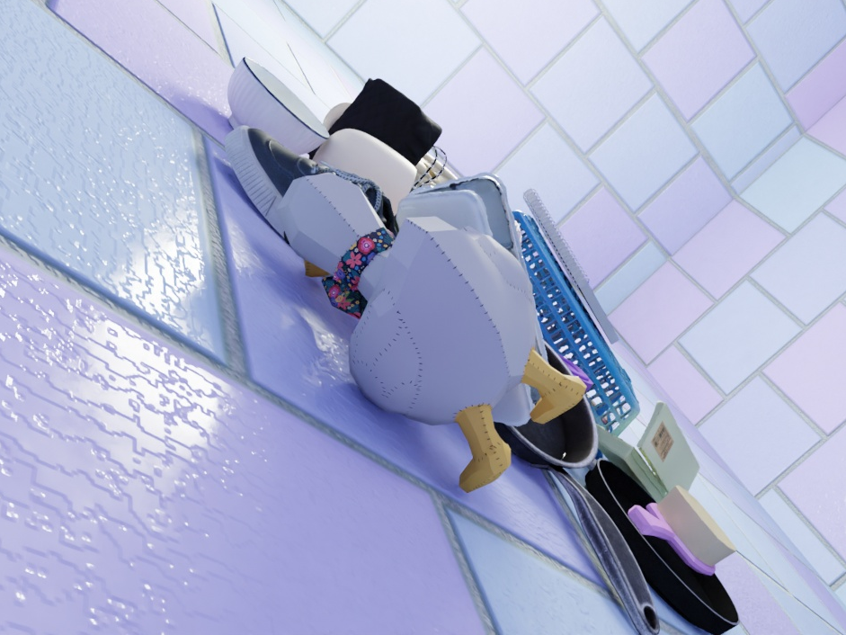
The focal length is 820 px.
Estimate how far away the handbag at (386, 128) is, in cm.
106.6
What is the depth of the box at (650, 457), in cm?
104.9
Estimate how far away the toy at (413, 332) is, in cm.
58.8
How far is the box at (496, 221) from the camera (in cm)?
70.8
